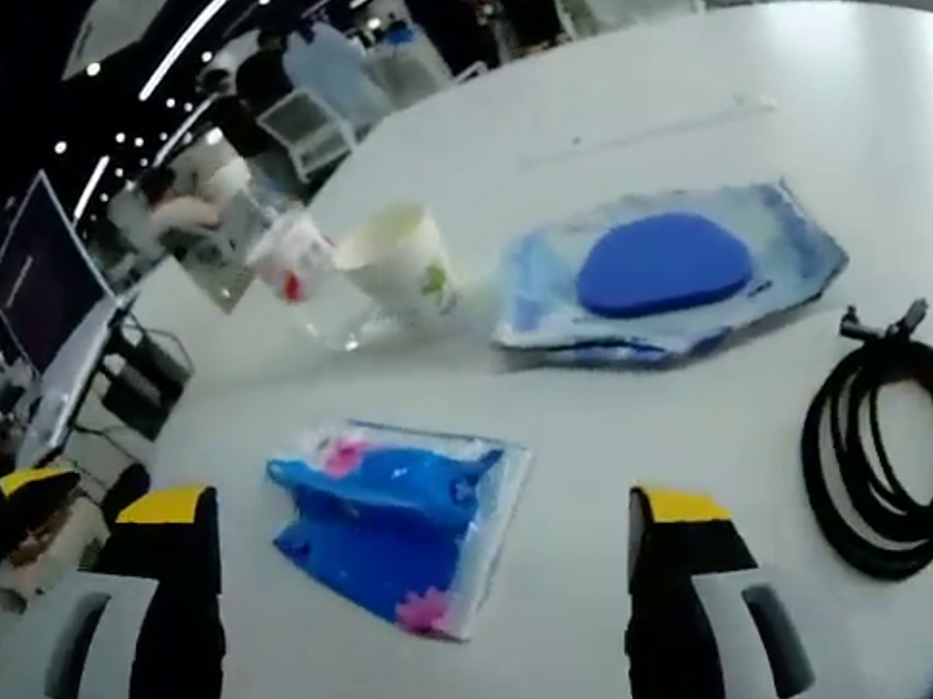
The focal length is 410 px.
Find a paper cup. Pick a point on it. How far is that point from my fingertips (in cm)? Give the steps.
Where the fingertips would meet: pixel (453, 482), depth: about 12.8 cm
Paper cup: pixel (393, 257), depth: about 24.2 cm
Forward = object depth - fingertip depth = 24.2 - 12.8 = 11.4 cm
Right of the fingertips: about -2.7 cm
Down from the fingertips: about -9.1 cm
Total distance = sqrt(forward^2 + right^2 + down^2) = sqrt(11.4^2 + (-2.7)^2 + (-9.1)^2) = 14.8 cm
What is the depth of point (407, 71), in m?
2.274
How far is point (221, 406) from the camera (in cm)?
39.2
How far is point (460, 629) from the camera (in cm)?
13.5
